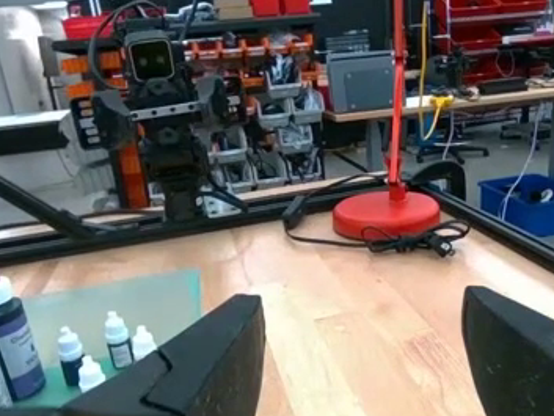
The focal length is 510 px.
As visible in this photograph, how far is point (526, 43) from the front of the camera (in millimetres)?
3149

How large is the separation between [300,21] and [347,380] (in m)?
2.058

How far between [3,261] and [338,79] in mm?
1780

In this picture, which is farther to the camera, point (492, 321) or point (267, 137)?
point (267, 137)

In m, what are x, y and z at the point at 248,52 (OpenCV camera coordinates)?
(-0.116, -0.663, 2.198)

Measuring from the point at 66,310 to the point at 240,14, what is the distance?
1.974m

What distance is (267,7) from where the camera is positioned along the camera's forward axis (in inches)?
88.07

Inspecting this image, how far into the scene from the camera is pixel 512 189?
8.691 feet

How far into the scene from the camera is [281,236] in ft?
2.275

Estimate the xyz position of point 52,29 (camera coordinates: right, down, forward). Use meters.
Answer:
(-1.966, -1.575, 4.646)

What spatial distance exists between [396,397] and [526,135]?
12.540ft

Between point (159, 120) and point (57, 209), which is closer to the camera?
point (159, 120)

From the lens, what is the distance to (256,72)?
7.489ft

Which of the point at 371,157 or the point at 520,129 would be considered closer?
the point at 371,157

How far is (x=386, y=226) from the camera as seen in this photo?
0.621m

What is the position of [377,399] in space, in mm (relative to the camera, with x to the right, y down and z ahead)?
(72, 136, 353)

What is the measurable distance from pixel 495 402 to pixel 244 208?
68.7cm

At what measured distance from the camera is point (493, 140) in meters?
3.767

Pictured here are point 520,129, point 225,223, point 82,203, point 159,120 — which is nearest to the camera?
point 159,120

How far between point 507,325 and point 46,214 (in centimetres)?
70.4

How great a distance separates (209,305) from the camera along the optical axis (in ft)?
1.726

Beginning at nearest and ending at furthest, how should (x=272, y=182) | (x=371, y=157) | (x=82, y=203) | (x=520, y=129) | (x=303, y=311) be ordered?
(x=303, y=311), (x=272, y=182), (x=371, y=157), (x=82, y=203), (x=520, y=129)

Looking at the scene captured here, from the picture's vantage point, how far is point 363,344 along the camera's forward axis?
16.55 inches
